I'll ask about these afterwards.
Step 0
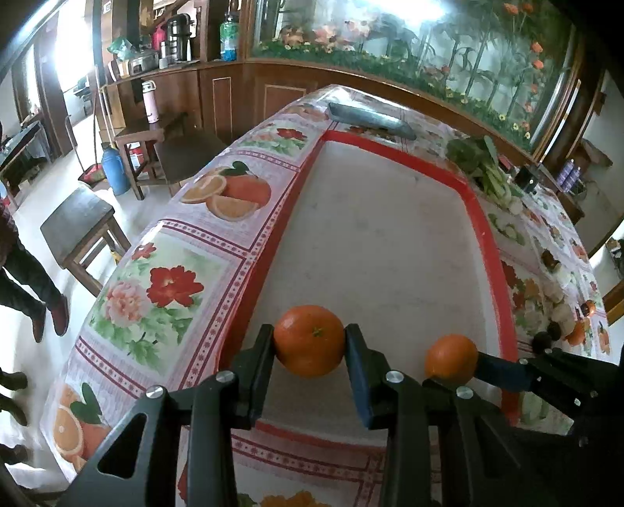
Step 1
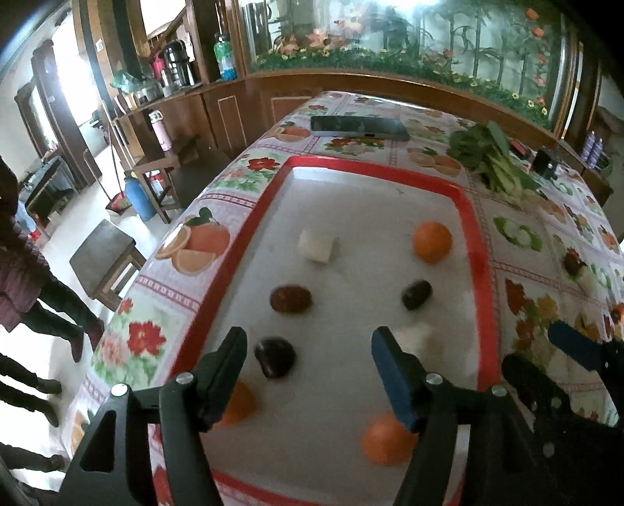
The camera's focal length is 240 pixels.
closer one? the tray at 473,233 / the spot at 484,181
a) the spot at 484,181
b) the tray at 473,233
b) the tray at 473,233
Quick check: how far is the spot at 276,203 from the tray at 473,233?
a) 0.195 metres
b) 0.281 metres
a) 0.195 metres
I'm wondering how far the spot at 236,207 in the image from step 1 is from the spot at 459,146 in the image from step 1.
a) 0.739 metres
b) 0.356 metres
b) 0.356 metres
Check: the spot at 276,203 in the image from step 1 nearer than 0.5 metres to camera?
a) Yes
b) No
a) Yes
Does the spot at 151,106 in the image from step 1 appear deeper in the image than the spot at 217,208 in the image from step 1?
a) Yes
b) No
a) Yes
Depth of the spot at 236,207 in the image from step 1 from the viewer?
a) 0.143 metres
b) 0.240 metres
b) 0.240 metres
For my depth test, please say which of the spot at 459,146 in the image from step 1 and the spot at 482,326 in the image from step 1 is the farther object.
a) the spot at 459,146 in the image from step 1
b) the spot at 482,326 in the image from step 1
a) the spot at 459,146 in the image from step 1
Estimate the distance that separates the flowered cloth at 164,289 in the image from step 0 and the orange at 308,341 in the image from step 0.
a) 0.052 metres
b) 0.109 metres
b) 0.109 metres
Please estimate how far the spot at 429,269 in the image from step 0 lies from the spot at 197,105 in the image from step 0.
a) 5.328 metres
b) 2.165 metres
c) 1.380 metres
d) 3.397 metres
c) 1.380 metres
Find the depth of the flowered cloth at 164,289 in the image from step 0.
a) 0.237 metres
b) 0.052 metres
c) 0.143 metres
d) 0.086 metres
c) 0.143 metres
